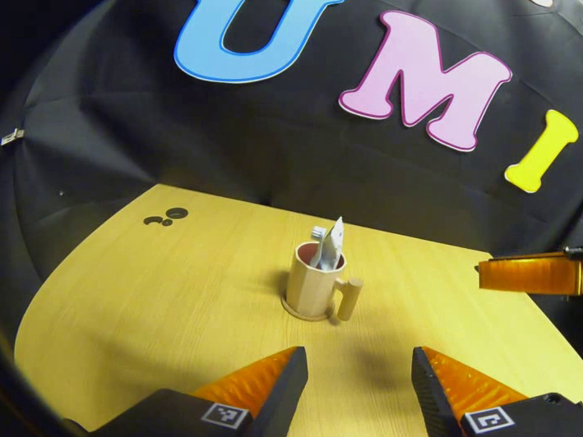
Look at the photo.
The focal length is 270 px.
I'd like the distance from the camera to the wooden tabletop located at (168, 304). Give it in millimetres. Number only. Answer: 347
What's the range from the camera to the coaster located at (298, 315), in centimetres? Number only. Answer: 38.0
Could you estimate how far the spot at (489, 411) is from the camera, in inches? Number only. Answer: 1.8
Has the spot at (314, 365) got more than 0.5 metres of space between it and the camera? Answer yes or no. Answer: no
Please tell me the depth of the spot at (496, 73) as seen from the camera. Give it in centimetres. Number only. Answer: 38.5
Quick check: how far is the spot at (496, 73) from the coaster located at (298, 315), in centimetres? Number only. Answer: 71.9
